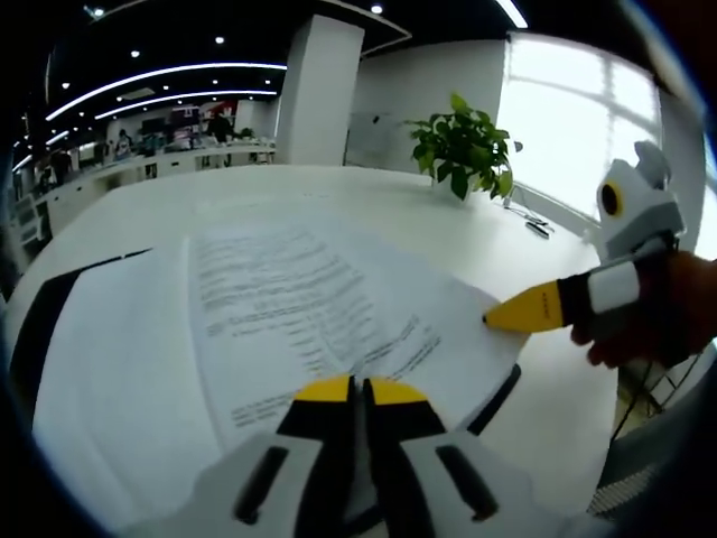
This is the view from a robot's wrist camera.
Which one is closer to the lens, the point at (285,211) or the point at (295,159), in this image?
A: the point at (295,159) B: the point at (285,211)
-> B
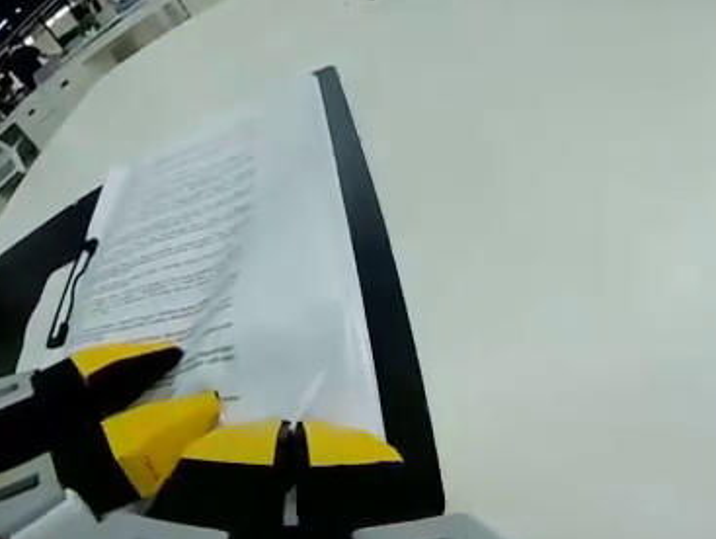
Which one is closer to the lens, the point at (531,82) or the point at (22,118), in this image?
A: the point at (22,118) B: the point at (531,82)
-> B
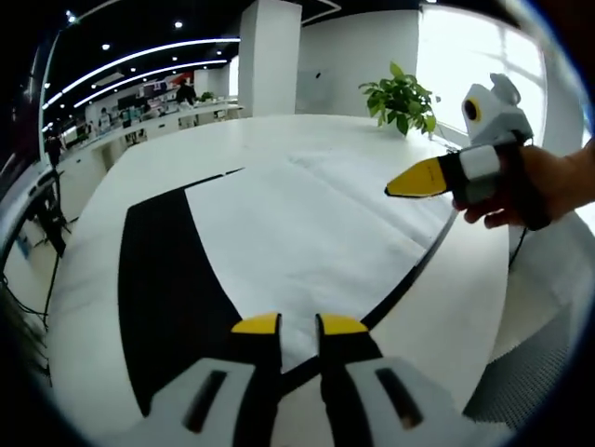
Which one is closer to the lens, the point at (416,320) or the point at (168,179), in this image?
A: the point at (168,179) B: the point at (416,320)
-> B
